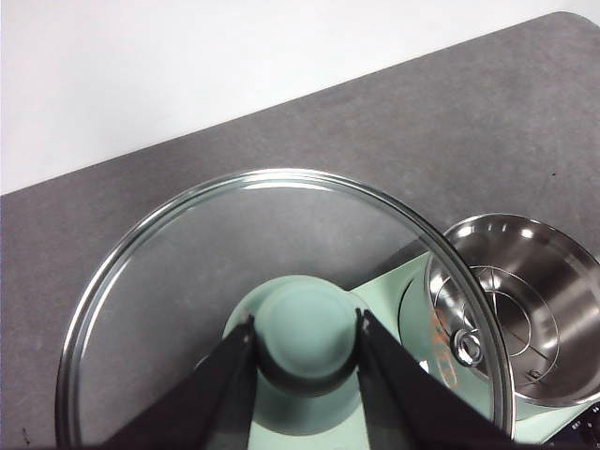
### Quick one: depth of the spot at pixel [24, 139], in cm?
46.5

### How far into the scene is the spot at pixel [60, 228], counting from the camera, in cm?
48.7

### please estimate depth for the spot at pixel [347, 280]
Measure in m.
0.469

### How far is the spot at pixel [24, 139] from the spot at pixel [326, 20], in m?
0.385

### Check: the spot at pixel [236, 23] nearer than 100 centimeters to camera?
Yes.

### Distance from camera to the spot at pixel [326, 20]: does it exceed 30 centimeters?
Yes.

